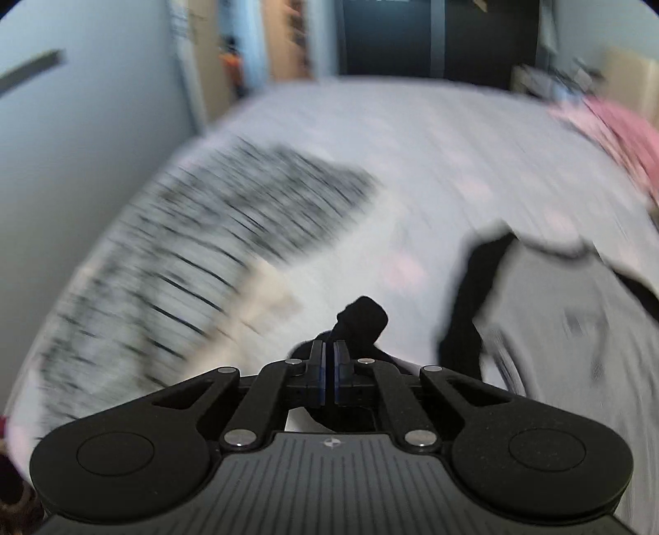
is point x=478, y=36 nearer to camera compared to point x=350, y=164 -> Nope
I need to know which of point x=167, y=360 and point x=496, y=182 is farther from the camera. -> point x=496, y=182
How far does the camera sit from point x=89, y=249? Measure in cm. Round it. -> 108
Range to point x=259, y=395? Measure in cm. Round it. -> 8
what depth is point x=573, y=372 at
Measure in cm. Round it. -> 27
